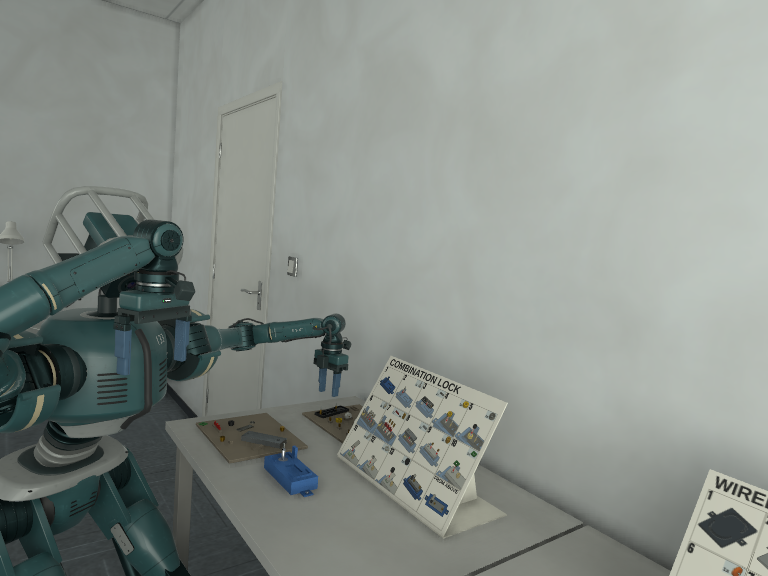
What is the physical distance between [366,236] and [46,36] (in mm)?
3051

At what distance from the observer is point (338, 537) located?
3.381 feet

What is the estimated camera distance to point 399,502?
3.847 feet

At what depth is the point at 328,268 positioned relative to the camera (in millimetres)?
2126

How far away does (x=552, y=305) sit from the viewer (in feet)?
4.144

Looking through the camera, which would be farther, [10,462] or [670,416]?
[10,462]

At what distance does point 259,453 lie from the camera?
4.446ft

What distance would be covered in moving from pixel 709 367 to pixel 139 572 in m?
1.366

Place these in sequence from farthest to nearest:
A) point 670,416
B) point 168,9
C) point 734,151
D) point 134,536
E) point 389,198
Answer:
point 168,9, point 389,198, point 134,536, point 670,416, point 734,151

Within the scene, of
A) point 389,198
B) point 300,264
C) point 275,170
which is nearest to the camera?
point 389,198

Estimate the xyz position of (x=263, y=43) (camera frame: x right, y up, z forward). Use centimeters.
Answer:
(-61.4, 124.6, 267.4)

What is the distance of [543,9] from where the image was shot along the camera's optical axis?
129.1 centimetres

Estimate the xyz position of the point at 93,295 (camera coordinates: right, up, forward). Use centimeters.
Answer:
(-212.4, -5.5, 383.8)

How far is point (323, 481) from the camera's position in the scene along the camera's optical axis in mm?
1252

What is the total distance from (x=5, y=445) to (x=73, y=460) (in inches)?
92.00

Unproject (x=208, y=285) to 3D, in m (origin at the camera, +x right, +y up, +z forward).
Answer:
(-1.119, 0.016, 3.346)

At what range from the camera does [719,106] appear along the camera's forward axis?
97.3 centimetres

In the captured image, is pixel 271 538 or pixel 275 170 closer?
pixel 271 538

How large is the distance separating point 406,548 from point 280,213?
70.57 inches

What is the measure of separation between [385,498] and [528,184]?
2.736 ft

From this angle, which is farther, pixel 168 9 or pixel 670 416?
pixel 168 9

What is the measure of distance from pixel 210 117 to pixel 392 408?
8.812ft

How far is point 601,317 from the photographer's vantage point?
1160 millimetres
